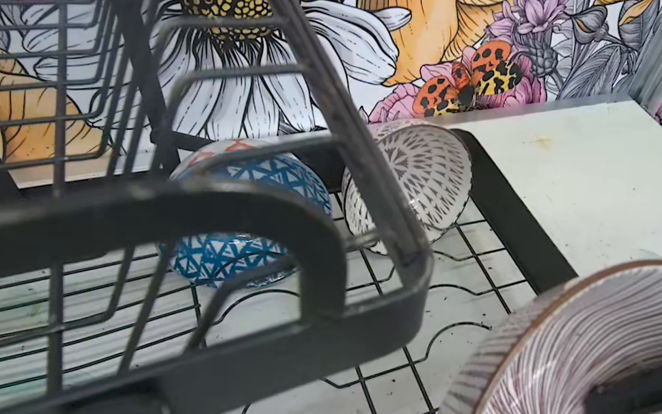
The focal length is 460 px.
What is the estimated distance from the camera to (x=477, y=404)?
0.085 metres

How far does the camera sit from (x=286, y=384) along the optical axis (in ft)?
0.261

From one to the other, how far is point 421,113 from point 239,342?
0.546 meters

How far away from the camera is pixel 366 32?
501 millimetres

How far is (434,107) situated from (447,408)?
0.526 metres

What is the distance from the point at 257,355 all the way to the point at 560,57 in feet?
2.091

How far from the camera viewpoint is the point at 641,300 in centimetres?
11.2

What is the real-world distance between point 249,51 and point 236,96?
4.7 centimetres

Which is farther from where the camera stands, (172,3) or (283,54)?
(283,54)

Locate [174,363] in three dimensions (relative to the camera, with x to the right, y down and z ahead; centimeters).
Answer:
(-2.2, 2.1, 7.1)

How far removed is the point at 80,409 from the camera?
6.9cm

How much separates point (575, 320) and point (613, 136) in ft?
1.761

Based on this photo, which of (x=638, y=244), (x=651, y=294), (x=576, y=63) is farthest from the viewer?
(x=576, y=63)

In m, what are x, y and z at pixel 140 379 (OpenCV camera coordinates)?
(-0.026, 0.023, 0.070)

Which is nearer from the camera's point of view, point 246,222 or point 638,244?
point 246,222

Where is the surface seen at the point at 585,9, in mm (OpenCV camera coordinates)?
(316, -230, 548)

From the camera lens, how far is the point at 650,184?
48.3cm

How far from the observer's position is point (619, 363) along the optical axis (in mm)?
123

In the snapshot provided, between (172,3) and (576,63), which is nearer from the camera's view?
(172,3)

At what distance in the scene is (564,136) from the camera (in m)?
0.543

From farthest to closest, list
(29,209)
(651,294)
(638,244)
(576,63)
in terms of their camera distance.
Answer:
1. (576,63)
2. (638,244)
3. (651,294)
4. (29,209)

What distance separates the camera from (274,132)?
1.807ft

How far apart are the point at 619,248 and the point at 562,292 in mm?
392
